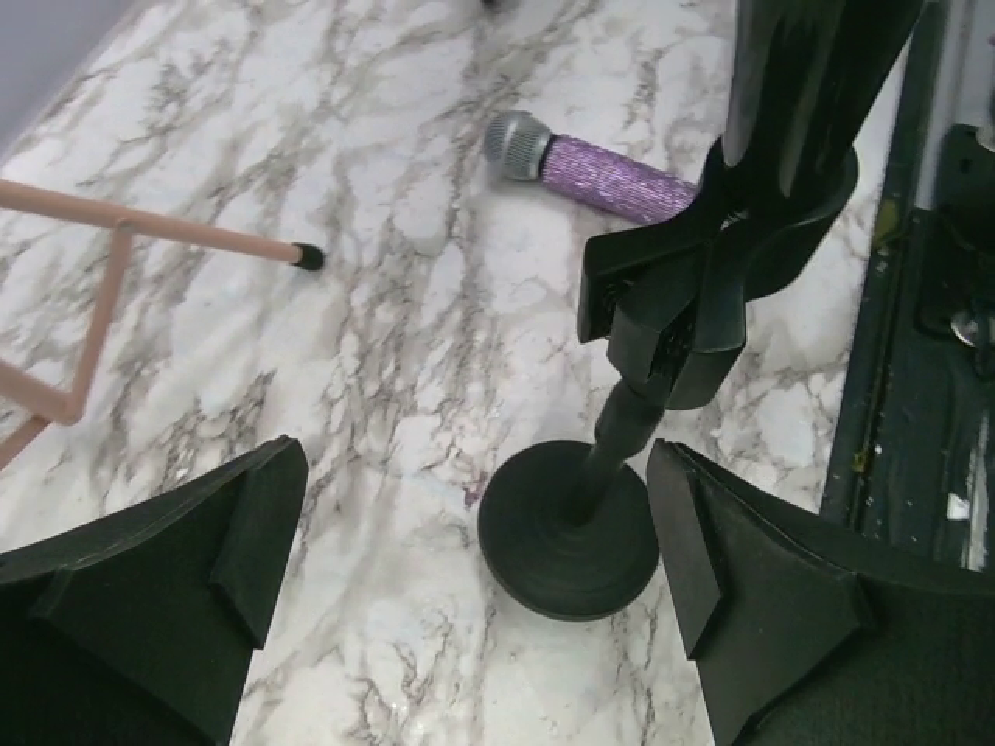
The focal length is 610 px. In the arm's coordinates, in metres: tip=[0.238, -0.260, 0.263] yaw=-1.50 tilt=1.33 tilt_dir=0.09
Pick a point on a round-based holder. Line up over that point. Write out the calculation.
Round-based holder: pixel (568, 571)
Spot straight below the gripper: (514, 580)
Offset right in the image ~ 0.030 m
Offset up in the image ~ 0.005 m
Image right, in the arm's axes = (cos(yaw), sin(yaw)) = (cos(-1.50), sin(-1.50)) = (0.071, -0.997)
Image up, in the arm's axes = (-sin(yaw), cos(yaw)) = (0.997, 0.071)
Move = offset right * image right + offset up * image up = 0.030 * (0.071, -0.997) + 0.005 * (0.997, 0.071) = (0.007, -0.030) m
Target = tip + move = (0.238, -0.260) + (0.007, -0.030) = (0.245, -0.290) m
Length of the move = sqrt(0.007**2 + (-0.030)**2) = 0.031 m
Lined up already (within 0.02 m)? 0.031 >= 0.02, so no
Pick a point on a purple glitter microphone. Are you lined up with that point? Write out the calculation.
Purple glitter microphone: pixel (579, 170)
Spot straight below the gripper: (514, 580)
Offset right in the image ~ 0.052 m
Offset up in the image ~ 0.288 m
Image right, in the arm's axes = (cos(yaw), sin(yaw)) = (cos(-1.50), sin(-1.50)) = (0.071, -0.997)
Image up, in the arm's axes = (-sin(yaw), cos(yaw)) = (0.997, 0.071)
Move = offset right * image right + offset up * image up = 0.052 * (0.071, -0.997) + 0.288 * (0.997, 0.071) = (0.291, -0.031) m
Target = tip + move = (0.238, -0.260) + (0.291, -0.031) = (0.529, -0.291) m
Length of the move = sqrt(0.291**2 + (-0.031)**2) = 0.293 m
Lined up (within 0.02 m)? 0.293 >= 0.02, so no
